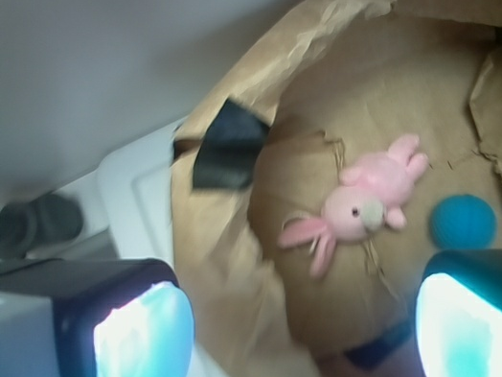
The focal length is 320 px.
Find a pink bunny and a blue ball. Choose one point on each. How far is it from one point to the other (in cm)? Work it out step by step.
Pink bunny: at (371, 194), depth ≈ 18.6 cm
Blue ball: at (463, 222), depth ≈ 18.9 cm
Difference in the image plane ≈ 6.0 cm
Depth difference = 18.9 - 18.6 = 0.3 cm
Straight-line distance = √(difference in the image plane² + depth difference²) = √(6.0² + 0.3²) = 6.0 cm
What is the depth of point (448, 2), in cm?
15.8
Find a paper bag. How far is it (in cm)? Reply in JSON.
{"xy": [381, 57], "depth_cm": 21.8}
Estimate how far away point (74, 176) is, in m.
0.228
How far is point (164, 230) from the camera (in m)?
0.225
